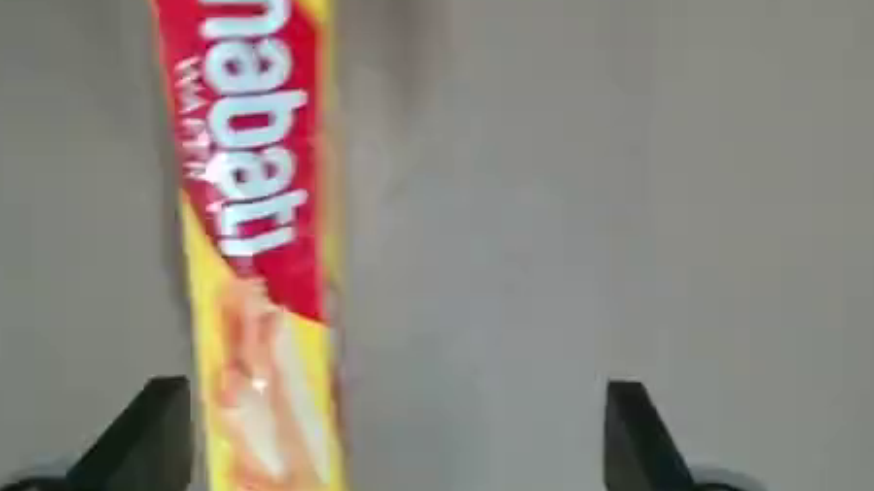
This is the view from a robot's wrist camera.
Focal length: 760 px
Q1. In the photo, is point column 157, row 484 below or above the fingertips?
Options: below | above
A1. below

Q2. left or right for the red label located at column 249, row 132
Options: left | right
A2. left

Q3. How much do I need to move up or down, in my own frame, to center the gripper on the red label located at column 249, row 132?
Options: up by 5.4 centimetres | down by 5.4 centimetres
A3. up by 5.4 centimetres

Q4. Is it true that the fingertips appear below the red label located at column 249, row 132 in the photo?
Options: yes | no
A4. yes

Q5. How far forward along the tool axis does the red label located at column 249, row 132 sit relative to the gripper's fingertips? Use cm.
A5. 0.7 centimetres

